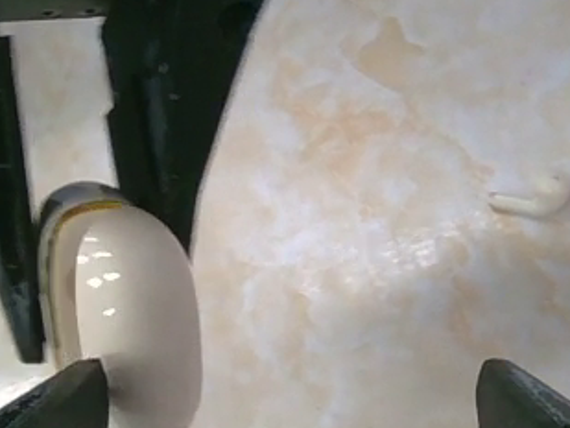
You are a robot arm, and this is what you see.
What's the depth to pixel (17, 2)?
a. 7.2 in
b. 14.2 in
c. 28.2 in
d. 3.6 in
a.

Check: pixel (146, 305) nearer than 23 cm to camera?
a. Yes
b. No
a.

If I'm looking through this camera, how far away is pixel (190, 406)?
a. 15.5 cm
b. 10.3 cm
a.

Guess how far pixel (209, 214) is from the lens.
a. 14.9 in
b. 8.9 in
a.

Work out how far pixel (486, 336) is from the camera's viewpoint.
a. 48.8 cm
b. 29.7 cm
b.

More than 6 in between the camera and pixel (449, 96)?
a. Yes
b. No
a.

